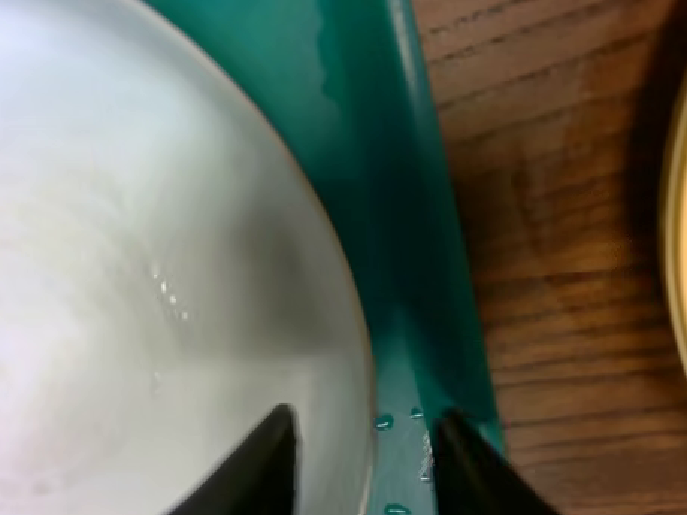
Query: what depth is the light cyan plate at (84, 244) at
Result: 112 mm
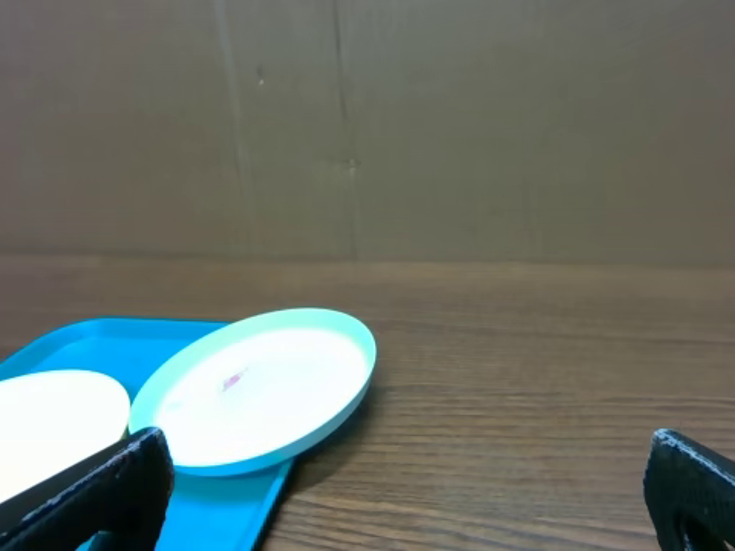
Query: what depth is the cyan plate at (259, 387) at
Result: 411 mm
